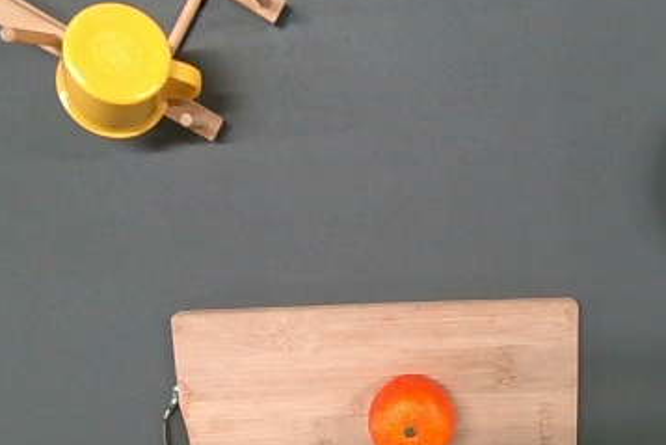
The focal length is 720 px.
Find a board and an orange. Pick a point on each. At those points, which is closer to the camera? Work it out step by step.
Board: pixel (270, 414), depth ≈ 60.6 cm
Orange: pixel (410, 421), depth ≈ 53.8 cm
Comparison: 53.8 < 60.6
Closer to the camera: orange
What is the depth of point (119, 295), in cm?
59.9
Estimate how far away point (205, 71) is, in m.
0.562
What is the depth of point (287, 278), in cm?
59.2
